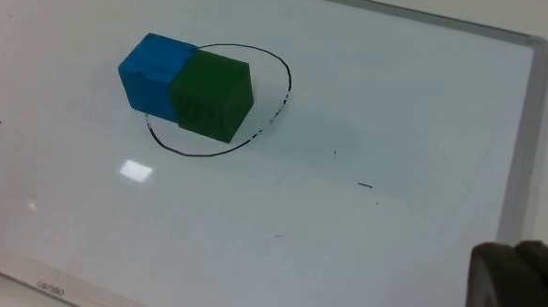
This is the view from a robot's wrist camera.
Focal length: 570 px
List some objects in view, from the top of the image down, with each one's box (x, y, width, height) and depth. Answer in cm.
- blue cube: [118, 33, 80, 88], 45.6 cm
- green cube: [170, 50, 84, 92], 44.3 cm

